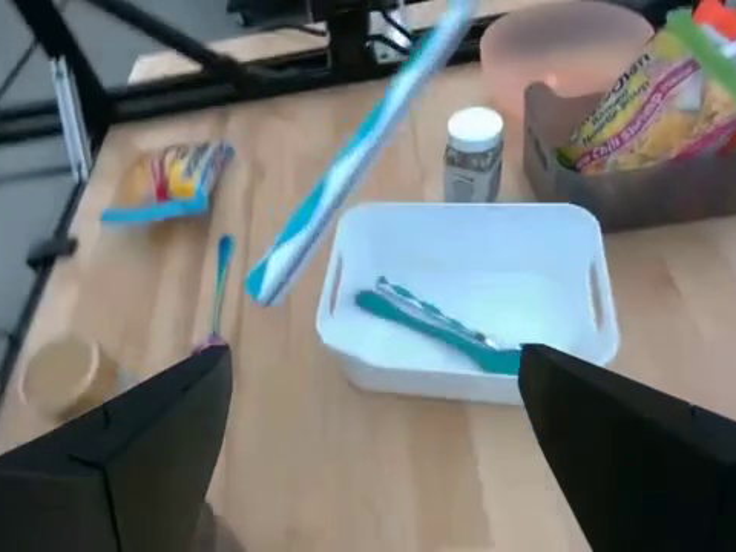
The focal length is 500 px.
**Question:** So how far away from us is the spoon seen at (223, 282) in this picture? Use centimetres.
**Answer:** 48 cm

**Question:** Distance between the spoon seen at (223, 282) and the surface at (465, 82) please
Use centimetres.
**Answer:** 40 cm

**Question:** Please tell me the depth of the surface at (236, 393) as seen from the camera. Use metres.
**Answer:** 0.41 m

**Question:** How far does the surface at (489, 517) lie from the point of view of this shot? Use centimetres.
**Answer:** 34 cm

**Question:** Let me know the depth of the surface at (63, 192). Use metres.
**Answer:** 0.64 m

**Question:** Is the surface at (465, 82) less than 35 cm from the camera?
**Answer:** No

